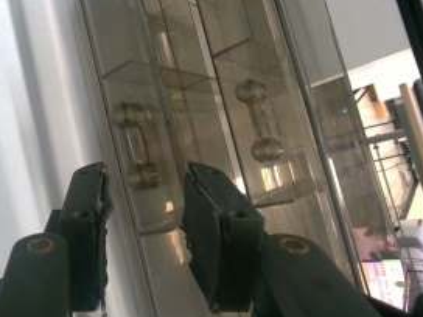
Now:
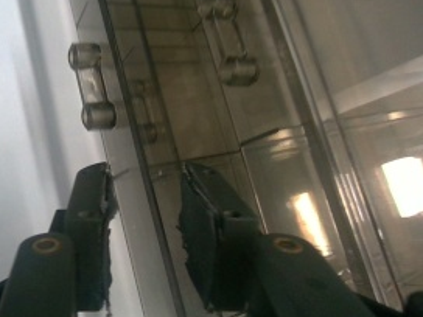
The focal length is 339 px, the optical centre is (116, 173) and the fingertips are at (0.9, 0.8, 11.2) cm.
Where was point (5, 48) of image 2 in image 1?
[3, 78]
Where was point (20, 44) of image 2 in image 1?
[18, 75]
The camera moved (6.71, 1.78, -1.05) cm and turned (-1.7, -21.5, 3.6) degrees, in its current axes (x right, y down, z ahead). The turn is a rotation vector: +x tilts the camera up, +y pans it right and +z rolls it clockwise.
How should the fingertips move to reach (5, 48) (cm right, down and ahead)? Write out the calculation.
Same point in image 1: (3, 78)
Lens distortion: small
With the camera's turn undone = (3, 78) rotated by (1.7, 21.5, -3.6) degrees = (128, 75)
Disparity in x = 128 - 5 = 123 px
Pixels from centre = 128 - 116 = 12 px
Depth = (focal length × move right - pixels from centre × move ahead) / disparity = (339 × 6.71 - 12 × (-1.05)) / 123 = (2274.69 - (-12.6)) / 123 = 2287.29 / 123 = 18.6 cm
Right of the camera = (x - centre x) × depth / focal length = (5 - 116) × 18.6 / 339 = -6.1 cm
Down from the camera = (y - centre y) × depth / focal length = (48 - 173) × 18.6 / 339 = -6.9 cm
From the fingertips = (right, down, depth) - fingertips = (-6.1, -6.9, 18.6) - (0.9, 0.8, 11.2) = (-7.0, -7.7, 7.4) cm
Is that point where the fingertips would close? no
